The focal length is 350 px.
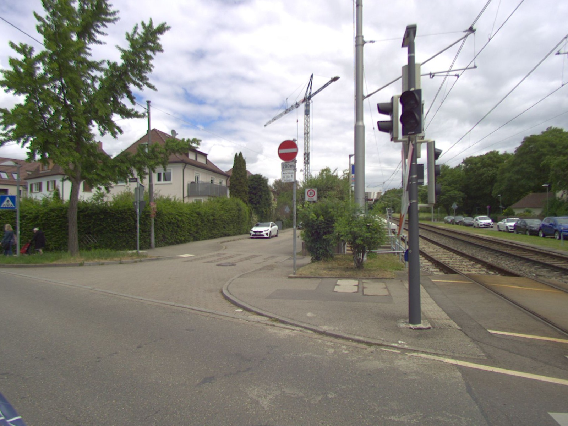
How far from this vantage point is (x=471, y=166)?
261 feet

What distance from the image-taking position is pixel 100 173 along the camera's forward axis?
49.3ft

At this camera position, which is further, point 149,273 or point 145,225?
point 145,225

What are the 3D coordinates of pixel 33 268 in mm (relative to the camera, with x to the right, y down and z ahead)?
(-9671, 2072, 13177)

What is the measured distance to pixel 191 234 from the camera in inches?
979

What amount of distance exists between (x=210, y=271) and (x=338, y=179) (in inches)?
323

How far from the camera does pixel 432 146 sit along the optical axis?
4900mm

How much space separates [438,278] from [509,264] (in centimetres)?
477

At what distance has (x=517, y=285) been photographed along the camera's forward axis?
750cm

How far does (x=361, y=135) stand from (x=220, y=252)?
10.5 m

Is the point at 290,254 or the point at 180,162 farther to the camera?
the point at 180,162

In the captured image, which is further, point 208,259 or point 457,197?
point 457,197

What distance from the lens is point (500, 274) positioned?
348 inches

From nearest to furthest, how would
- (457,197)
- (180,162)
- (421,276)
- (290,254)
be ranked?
(421,276) → (290,254) → (180,162) → (457,197)

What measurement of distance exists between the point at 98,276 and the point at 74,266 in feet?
12.7

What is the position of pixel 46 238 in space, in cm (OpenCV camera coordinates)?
(-1245, 132, 1796)

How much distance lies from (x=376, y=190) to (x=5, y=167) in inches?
2395

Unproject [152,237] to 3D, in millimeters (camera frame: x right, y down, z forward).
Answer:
(-7575, 1378, 19996)

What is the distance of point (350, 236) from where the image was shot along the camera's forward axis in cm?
924

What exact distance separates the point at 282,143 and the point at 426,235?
20625 millimetres

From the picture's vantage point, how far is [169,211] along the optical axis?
71.8 ft

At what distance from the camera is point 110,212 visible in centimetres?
1801

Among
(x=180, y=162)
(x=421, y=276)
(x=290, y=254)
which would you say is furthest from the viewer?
(x=180, y=162)
